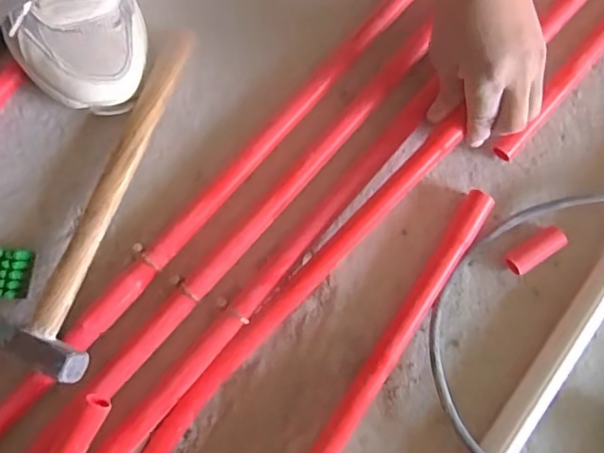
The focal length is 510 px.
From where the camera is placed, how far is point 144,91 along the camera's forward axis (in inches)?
18.31

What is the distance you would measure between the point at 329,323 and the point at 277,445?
0.107 m

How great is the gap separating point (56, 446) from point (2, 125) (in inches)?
11.25

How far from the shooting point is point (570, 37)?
474 millimetres

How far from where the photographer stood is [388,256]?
0.445 metres

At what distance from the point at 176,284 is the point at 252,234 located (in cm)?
7.4

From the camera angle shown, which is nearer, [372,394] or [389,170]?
[372,394]

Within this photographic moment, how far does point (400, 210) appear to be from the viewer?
44.6cm

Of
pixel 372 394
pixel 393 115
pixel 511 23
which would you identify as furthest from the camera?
pixel 393 115

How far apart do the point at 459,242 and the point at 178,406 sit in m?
0.264

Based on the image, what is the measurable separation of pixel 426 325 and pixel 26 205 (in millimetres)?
368

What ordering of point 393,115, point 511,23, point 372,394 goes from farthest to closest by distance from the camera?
point 393,115 → point 372,394 → point 511,23

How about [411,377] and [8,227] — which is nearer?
[411,377]

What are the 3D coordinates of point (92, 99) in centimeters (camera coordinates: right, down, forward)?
(-18.0, -11.1, 45.5)

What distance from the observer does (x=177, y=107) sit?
1.587ft

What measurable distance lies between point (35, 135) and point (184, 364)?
0.829ft

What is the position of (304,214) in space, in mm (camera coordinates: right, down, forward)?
(3, -11, 452)

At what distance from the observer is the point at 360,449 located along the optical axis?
1.394ft

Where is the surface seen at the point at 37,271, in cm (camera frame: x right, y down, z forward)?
(-22.5, 3.7, 46.4)

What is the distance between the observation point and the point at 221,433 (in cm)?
45.8

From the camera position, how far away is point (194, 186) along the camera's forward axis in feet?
1.527

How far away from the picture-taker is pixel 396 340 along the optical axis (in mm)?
416

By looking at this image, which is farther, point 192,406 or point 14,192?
point 14,192
